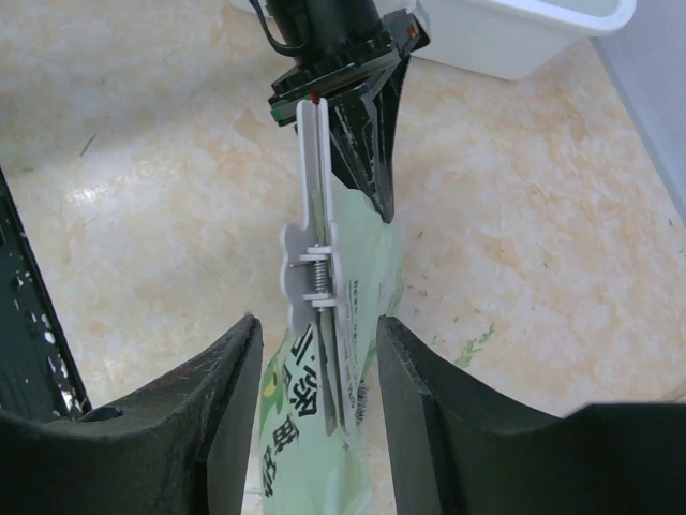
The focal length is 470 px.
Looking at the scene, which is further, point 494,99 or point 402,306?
point 494,99

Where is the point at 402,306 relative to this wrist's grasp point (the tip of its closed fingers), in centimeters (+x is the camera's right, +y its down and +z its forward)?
(7.0, 3.1, 34.9)

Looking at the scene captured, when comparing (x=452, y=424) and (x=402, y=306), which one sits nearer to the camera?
(x=452, y=424)

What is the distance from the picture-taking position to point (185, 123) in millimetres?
488

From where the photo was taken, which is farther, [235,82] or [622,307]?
[622,307]

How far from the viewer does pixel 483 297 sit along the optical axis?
0.518 m

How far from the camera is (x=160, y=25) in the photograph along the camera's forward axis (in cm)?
50.0

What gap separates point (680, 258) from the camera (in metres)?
0.578

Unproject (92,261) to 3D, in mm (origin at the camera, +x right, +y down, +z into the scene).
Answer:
(-245, 4, 447)

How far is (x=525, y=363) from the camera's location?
0.515m

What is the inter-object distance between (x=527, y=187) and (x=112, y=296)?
1.551ft

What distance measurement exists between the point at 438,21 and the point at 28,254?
0.469 m

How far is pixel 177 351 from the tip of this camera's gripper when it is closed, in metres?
0.344

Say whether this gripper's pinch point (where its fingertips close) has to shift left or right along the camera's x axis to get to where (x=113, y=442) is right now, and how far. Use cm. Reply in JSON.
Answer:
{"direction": "left", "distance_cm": 1.7}

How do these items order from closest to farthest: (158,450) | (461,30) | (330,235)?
1. (158,450)
2. (330,235)
3. (461,30)

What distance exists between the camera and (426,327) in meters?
0.500

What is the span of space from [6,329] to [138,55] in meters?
0.307

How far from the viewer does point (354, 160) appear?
0.888 ft

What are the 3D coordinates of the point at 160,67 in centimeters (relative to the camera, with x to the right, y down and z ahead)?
(-19.7, -20.4, 49.3)

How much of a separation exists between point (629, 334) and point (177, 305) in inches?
20.13

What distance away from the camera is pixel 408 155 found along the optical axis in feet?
1.742

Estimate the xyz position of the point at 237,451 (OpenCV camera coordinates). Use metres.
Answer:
(-0.026, 0.047, 0.111)

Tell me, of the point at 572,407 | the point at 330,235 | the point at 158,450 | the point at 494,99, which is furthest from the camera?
the point at 494,99

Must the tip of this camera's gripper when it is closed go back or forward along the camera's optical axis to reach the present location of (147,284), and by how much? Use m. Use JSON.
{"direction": "forward", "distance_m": 0.304}

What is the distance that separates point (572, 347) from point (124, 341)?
0.481 metres

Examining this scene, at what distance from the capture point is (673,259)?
57.6 centimetres

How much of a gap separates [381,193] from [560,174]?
1.238 feet
